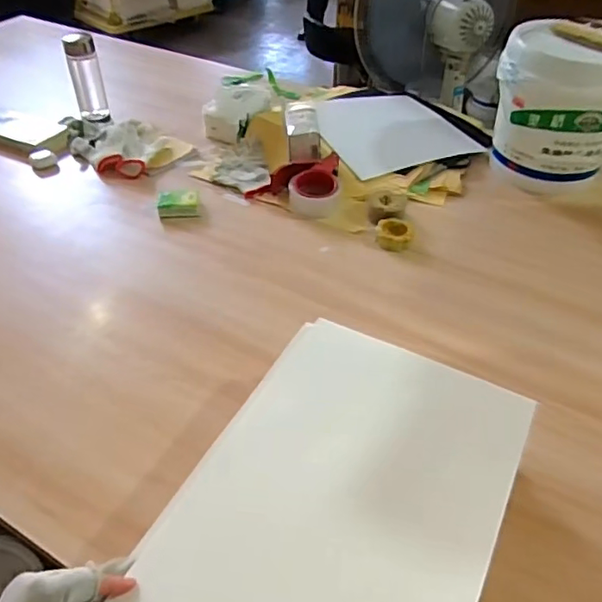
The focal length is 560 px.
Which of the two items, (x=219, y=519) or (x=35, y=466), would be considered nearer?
(x=219, y=519)

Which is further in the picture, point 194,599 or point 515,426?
point 515,426

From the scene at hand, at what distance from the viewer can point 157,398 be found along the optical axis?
0.74 m

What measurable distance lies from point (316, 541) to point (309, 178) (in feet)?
2.21

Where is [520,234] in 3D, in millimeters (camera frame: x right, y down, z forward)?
(405, -123, 1029)

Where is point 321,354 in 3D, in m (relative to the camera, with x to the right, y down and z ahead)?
(0.023, 0.059, 0.623)

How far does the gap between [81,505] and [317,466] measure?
0.933 feet

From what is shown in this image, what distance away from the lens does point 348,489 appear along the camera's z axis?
52.3 centimetres

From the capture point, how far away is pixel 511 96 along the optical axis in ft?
3.41

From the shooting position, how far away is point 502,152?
43.68 inches

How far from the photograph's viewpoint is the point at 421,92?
1409 millimetres

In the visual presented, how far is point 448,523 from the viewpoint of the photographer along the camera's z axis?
487 mm

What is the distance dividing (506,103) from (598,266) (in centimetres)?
34.8

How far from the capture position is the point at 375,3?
1.36m

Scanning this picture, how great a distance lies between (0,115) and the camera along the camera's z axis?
1.25 m

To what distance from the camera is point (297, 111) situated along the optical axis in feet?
3.59

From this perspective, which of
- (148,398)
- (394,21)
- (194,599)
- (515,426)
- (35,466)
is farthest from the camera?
(394,21)

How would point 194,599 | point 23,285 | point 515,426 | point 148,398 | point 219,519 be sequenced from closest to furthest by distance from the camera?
1. point 194,599
2. point 219,519
3. point 515,426
4. point 148,398
5. point 23,285

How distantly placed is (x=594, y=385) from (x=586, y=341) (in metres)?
0.08

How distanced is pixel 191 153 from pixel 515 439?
0.88 metres

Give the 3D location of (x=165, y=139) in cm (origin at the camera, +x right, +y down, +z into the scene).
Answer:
(-28.9, -34.4, 118.8)

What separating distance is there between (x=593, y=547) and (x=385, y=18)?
1.24 metres

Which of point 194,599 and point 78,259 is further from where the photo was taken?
point 78,259
